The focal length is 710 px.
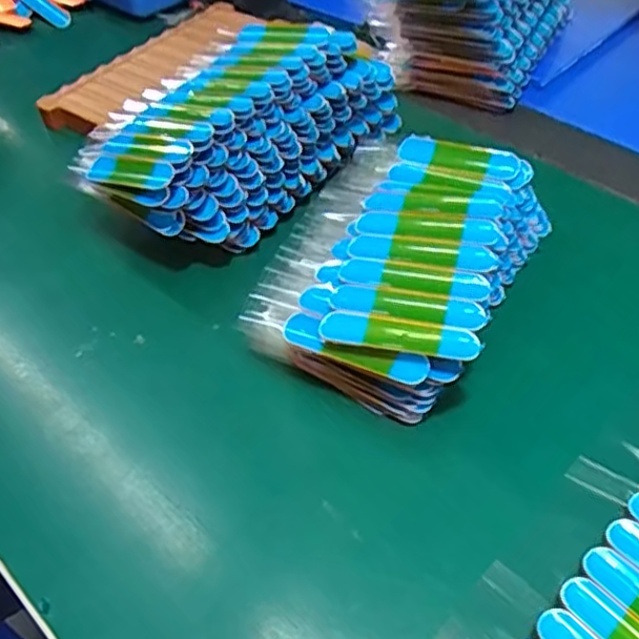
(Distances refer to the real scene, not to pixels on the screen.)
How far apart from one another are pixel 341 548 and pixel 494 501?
0.059 meters

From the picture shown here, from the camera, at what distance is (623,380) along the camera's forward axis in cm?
30.0

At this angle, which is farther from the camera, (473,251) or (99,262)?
(99,262)

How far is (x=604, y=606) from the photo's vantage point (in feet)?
0.769

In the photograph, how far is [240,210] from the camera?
358 mm

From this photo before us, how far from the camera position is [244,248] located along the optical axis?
369mm

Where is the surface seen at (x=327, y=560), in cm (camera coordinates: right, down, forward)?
(0.3, 8.7, 25.6)

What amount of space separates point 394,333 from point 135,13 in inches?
16.49

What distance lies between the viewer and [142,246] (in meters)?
0.393

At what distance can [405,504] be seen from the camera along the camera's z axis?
0.270 m

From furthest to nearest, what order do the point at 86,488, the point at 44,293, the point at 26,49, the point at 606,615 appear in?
1. the point at 26,49
2. the point at 44,293
3. the point at 86,488
4. the point at 606,615

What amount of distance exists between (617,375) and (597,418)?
0.088 feet

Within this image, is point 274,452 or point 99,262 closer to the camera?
point 274,452

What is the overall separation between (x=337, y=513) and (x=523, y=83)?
12.90 inches

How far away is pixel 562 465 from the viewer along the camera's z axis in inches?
10.72

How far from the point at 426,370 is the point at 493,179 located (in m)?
0.131

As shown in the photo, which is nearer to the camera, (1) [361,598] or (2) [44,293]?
(1) [361,598]

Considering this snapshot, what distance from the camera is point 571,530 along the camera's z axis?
253mm

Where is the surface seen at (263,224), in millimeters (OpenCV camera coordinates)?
(-29, -50, 372)

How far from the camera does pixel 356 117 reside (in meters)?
0.413

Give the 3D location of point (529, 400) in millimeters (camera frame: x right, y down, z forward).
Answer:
(86, 33, 292)

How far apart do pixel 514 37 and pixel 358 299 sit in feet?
0.832

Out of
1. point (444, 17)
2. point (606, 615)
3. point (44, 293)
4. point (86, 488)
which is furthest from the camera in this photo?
point (444, 17)
